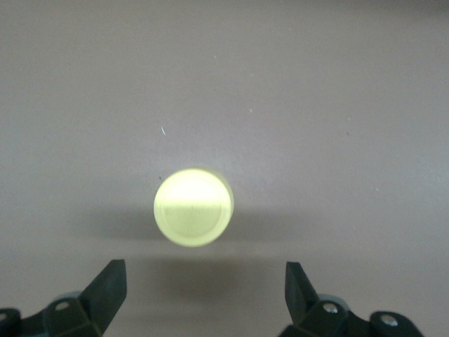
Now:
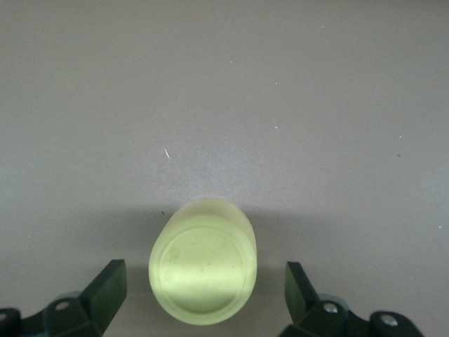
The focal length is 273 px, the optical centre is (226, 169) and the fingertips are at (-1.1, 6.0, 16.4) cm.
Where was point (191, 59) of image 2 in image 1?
[182, 53]
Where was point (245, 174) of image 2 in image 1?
[226, 147]
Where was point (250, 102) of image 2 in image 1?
[230, 90]
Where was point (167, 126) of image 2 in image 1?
[162, 109]
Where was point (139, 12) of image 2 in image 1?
[139, 14]
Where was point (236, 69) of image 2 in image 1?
[218, 62]
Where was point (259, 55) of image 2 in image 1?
[237, 50]
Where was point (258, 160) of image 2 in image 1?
[236, 136]
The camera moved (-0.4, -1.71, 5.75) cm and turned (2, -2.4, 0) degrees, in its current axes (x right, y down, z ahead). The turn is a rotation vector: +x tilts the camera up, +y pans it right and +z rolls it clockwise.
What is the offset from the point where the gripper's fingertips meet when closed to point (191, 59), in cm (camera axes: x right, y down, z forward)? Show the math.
In image 1: (182, 53)
Lens distortion: small
Without the rotation = (182, 53) rotated by (-2, 2.4, 0) degrees = (194, 65)
Shift in y = 65 - 59 = 6 px, too small to triangulate
Estimated depth ≈ 23.7 cm
Right of the camera ≈ -3.0 cm
Down from the camera ≈ -9.7 cm
Offset = (right, down, depth) - fingertips = (-3.0, -9.7, 23.7) - (-1.1, 6.0, 16.4) = (-1.9, -15.7, 7.3) cm
Between the fingers? no
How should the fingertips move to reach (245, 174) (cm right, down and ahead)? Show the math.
In image 1: (226, 147)
Lens distortion: small
Without the rotation = (226, 147) rotated by (-2, 2.4, 0) degrees = (237, 157)
Shift in y = 157 - 174 = -17 px
Pixels from centre = 157 - 169 = -12 px
Depth = (focal length × move down - pixels from centre × move ahead) / shift = (273 × (-1.71) - (-12) × 5.75) / (-17) = (-466.83 - (-69)) / (-17) = -397.83 / (-17) = 23.4 cm
Right of the camera = (x - centre x) × depth / focal length = (245 - 226) × 23.4 / 273 = 1.6 cm
Down from the camera = (y - centre y) × depth / focal length = (174 - 169) × 23.4 / 273 = 0.4 cm
Offset = (right, down, depth) - fingertips = (1.6, 0.4, 23.4) - (-1.1, 6.0, 16.4) = (2.7, -5.6, 7.0) cm
Between the fingers? no
